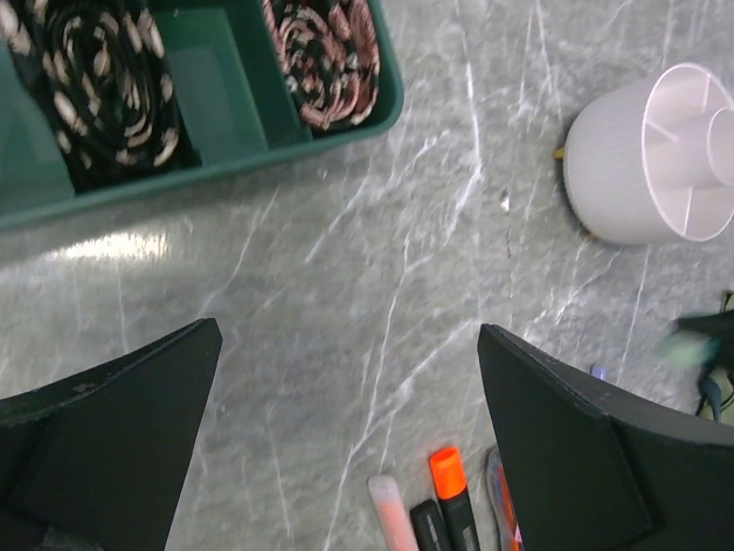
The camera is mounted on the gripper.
the surface at (60, 253) distance from lens: 265 mm
closer: the surface at (689, 25) or the surface at (362, 187): the surface at (362, 187)
est. distance the surface at (395, 191) to the surface at (362, 187): 29 mm
real distance the surface at (60, 253) to the surface at (400, 38): 291 mm
depth to the surface at (140, 355): 108 mm
